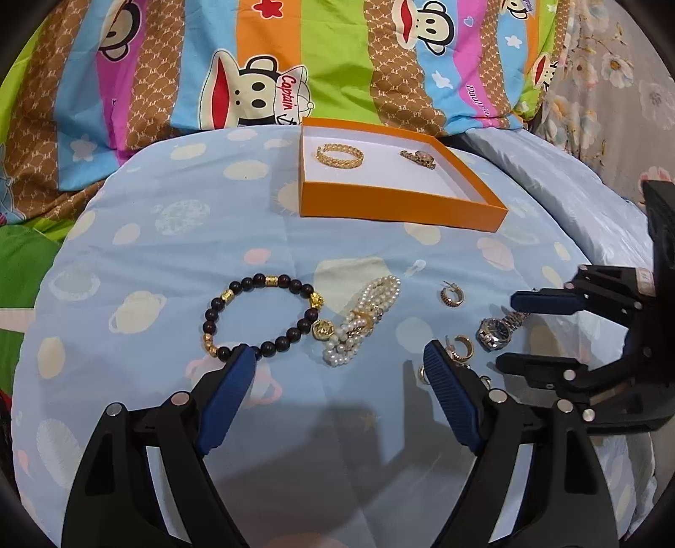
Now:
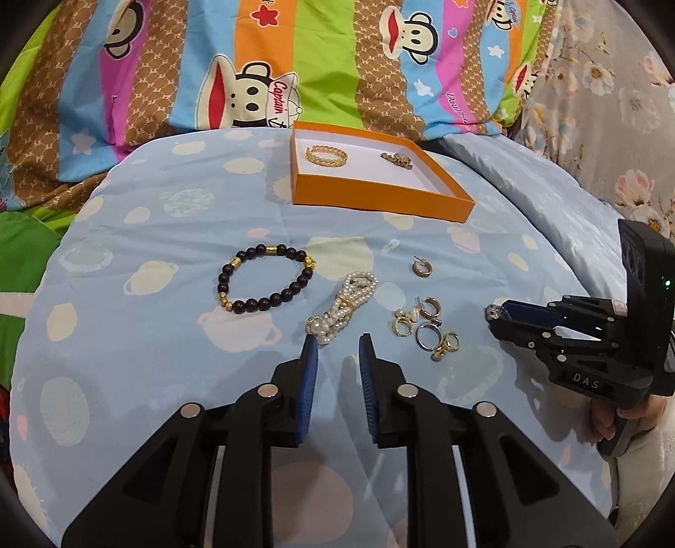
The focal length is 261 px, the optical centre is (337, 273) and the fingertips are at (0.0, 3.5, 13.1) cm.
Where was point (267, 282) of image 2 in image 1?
[265, 322]
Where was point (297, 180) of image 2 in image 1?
[303, 188]
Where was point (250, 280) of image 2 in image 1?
[244, 319]
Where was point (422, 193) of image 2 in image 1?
[450, 201]
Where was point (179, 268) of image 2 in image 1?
[167, 301]
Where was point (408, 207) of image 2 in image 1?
[433, 217]
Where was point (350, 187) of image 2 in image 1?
[366, 195]
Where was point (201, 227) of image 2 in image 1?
[192, 248]
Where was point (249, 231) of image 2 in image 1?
[247, 253]
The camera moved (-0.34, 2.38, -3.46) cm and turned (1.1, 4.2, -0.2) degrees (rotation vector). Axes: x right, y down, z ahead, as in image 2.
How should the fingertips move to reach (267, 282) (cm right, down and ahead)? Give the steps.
Match in image 1: (265, 322)
Lens distortion: small
With the camera's turn undone = (265, 322) rotated by (-1.1, -4.2, 0.2) degrees = (243, 328)
Parallax in y = 328 - 282 = 46 px
Pixels from centre = 328 - 273 = 55 px
Depth = (focal length * move down - pixels from centre * move ahead) / parallax = (261 * 2.38 - 55 * (-3.46)) / 46 = (621.18 - (-190.3)) / 46 = 811.48 / 46 = 17.6 cm
Right of the camera ≈ -4.9 cm
Down from the camera ≈ 0.6 cm
From the fingertips = (right, down, depth) - fingertips = (-4.9, 0.6, 17.6) - (0.0, 3.5, 13.1) = (-4.9, -2.9, 4.5) cm
Would the fingertips close on that exact spot? no
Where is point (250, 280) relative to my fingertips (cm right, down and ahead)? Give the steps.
Match in image 1: (244, 319)
Lens distortion: small
With the camera's turn undone = (244, 319) rotated by (-1.1, -4.2, 0.2) degrees = (221, 325)
Parallax in y = 325 - 280 = 45 px
Pixels from centre = 325 - 273 = 52 px
Depth = (focal length * move down - pixels from centre * move ahead) / parallax = (261 * 2.38 - 52 * (-3.46)) / 45 = (621.18 - (-179.92)) / 45 = 801.1 / 45 = 17.8 cm
Right of the camera ≈ -6.2 cm
Down from the camera ≈ 0.5 cm
From the fingertips = (right, down, depth) - fingertips = (-6.2, 0.5, 17.8) - (0.0, 3.5, 13.1) = (-6.2, -3.0, 4.7) cm
Would the fingertips close on that exact spot? no
